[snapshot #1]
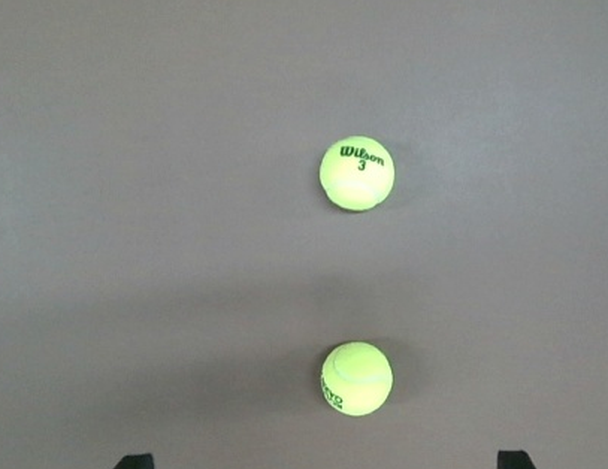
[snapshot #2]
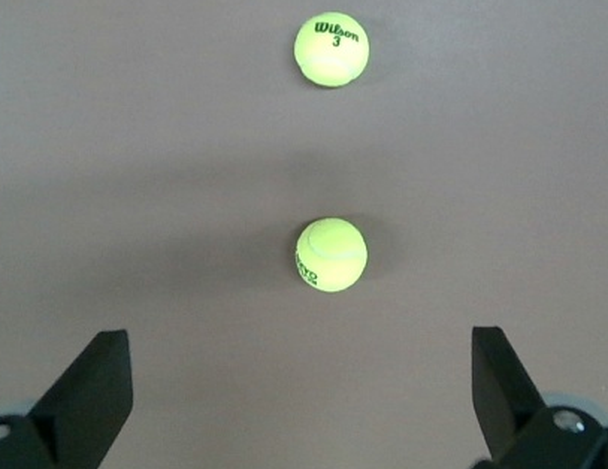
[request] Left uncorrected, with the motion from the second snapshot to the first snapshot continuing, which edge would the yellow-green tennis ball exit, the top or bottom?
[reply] bottom
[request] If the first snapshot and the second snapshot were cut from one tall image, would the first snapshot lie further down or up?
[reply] up
